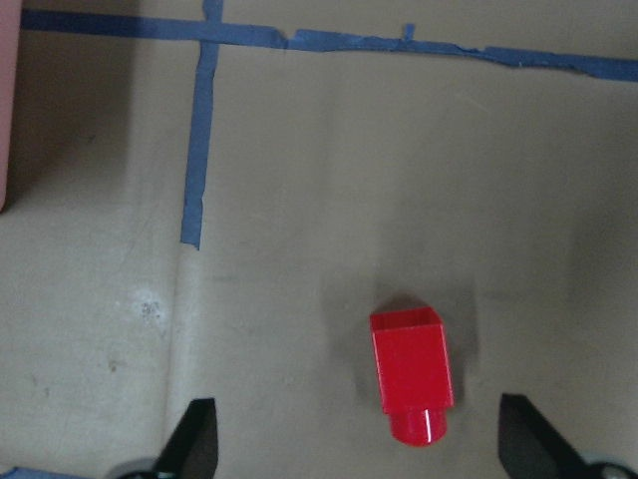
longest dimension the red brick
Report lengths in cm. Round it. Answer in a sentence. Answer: The overall length of the red brick works out to 6 cm.
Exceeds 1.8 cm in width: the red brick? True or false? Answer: True
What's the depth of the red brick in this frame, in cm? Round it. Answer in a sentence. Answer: The red brick is at a depth of 20 cm.
